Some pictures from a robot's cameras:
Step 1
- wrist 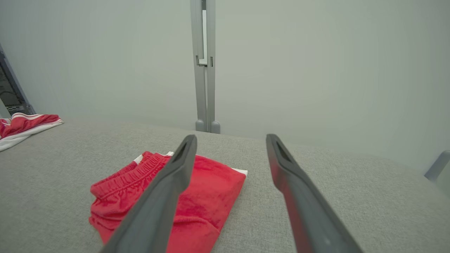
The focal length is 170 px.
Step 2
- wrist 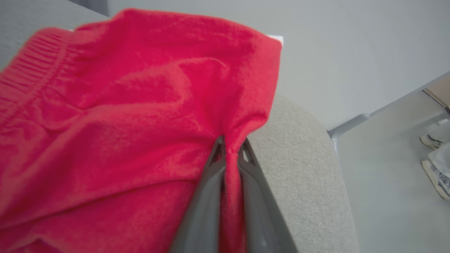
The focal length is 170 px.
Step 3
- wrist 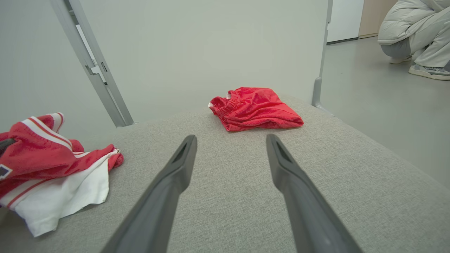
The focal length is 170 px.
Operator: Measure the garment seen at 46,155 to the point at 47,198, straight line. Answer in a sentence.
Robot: The vector from the garment seen at 46,155 to the point at 47,198 has a length of 56 millimetres.
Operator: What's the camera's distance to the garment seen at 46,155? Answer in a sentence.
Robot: Looking through the camera, the garment seen at 46,155 is about 214 millimetres away.
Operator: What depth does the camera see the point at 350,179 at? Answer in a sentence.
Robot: Seen from the camera, the point at 350,179 lies at a depth of 225 millimetres.
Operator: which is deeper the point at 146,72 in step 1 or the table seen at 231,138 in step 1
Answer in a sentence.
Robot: Out of the point at 146,72 in step 1 and the table seen at 231,138 in step 1, the one further from the camera is the point at 146,72 in step 1.
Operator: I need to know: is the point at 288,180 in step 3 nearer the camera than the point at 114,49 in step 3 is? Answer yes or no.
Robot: Yes.
